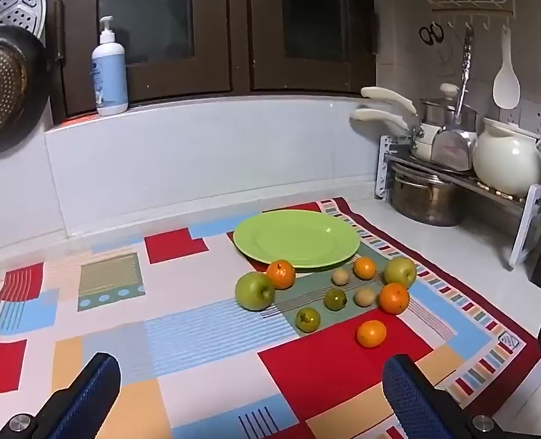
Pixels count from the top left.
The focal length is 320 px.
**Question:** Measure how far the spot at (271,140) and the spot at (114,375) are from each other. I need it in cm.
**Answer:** 59.6

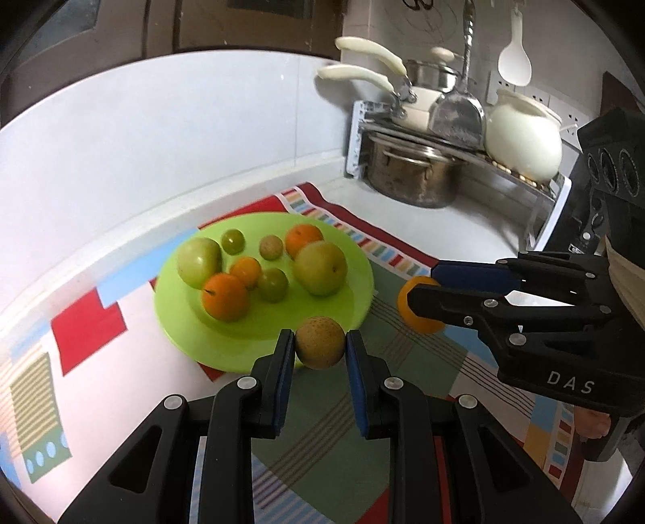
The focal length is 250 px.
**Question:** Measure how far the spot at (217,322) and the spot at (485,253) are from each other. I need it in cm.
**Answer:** 38.3

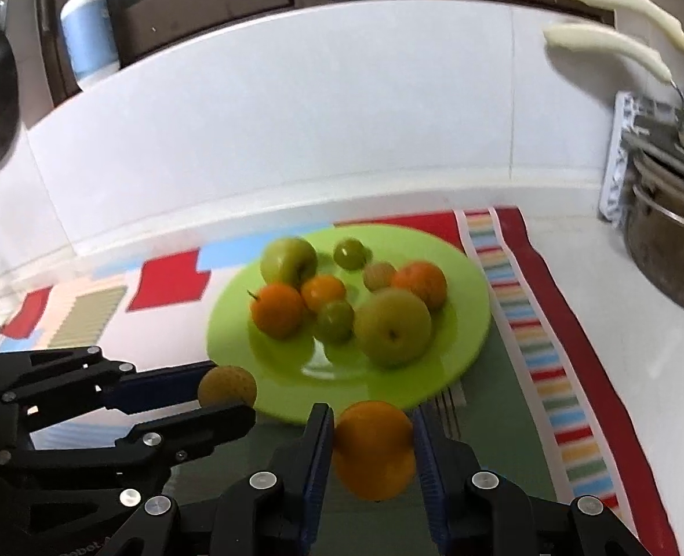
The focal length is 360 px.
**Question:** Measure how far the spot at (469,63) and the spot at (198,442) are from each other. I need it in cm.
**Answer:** 37.2

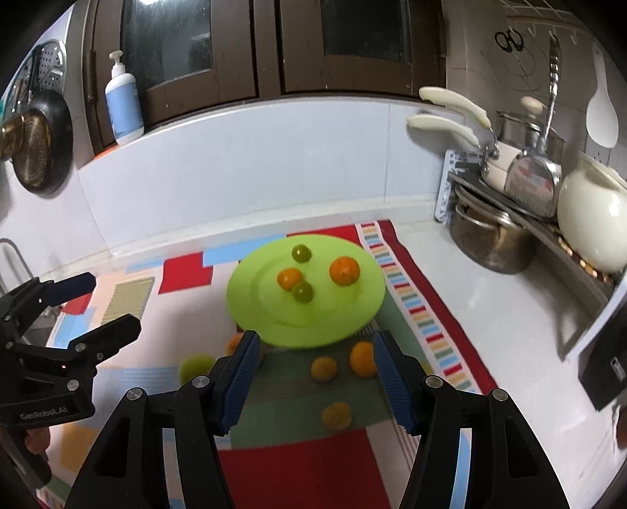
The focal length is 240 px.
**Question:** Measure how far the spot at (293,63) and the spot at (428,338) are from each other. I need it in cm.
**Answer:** 48.4

